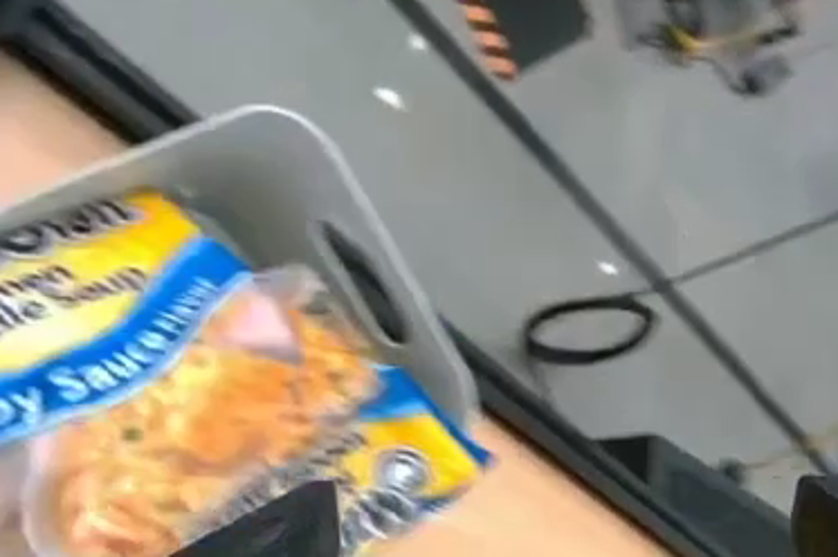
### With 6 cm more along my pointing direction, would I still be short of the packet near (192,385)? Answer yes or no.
yes

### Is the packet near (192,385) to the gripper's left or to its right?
left

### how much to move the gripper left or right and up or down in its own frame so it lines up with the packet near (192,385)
11.1 cm left, then 2.4 cm down

